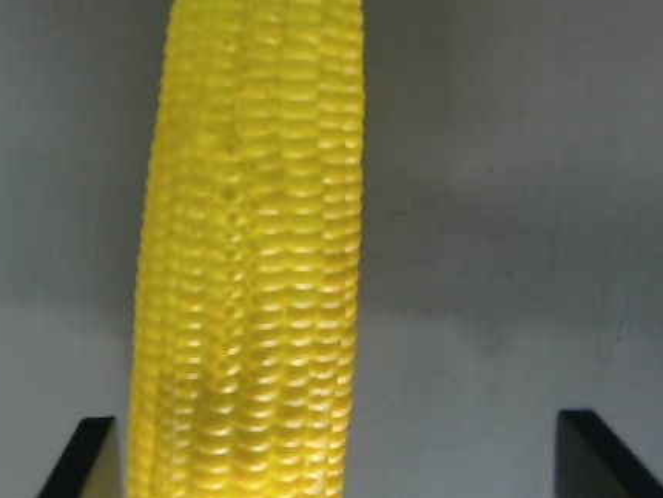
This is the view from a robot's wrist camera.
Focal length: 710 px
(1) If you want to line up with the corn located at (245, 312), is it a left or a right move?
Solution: left
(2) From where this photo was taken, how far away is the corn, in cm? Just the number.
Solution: 14.1
